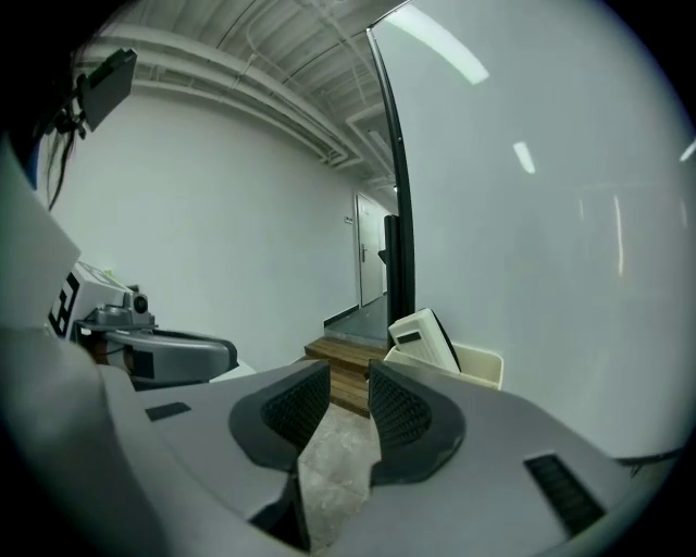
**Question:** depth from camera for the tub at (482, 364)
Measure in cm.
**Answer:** around 14.3 centimetres

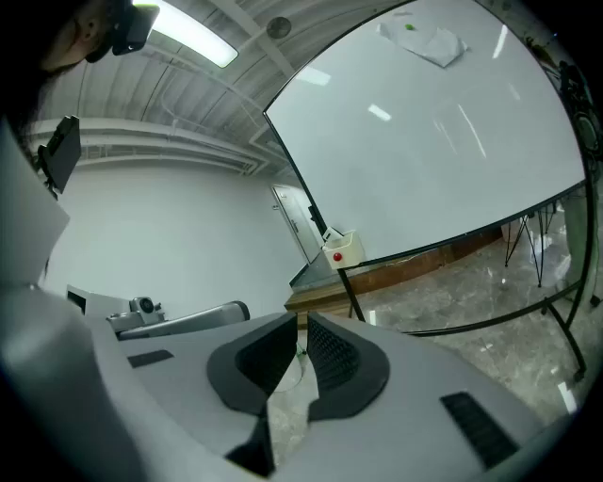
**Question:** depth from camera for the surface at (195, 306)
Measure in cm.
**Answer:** around 122.0 centimetres

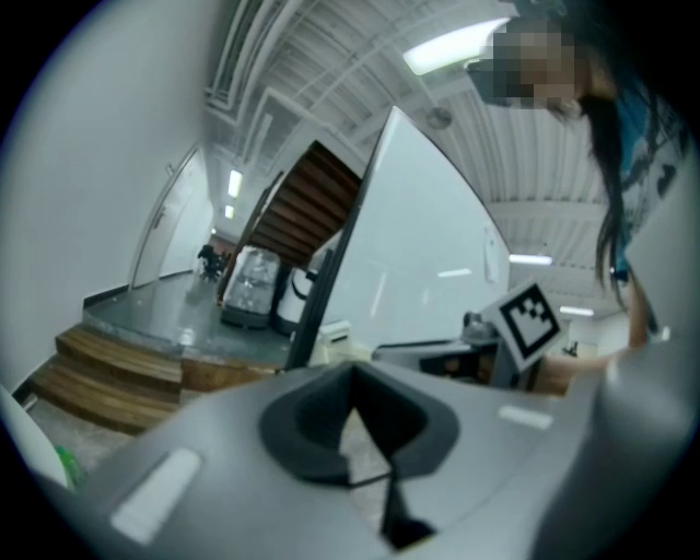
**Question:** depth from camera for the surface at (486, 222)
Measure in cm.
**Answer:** around 71.0 centimetres

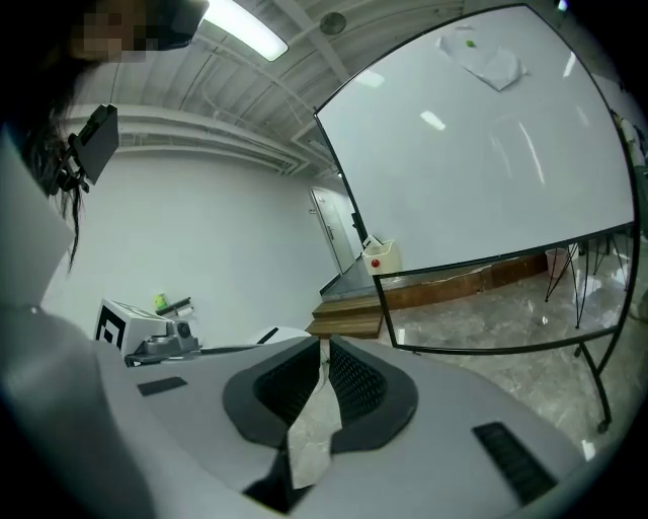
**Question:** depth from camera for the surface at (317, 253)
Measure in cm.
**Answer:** around 286.1 centimetres

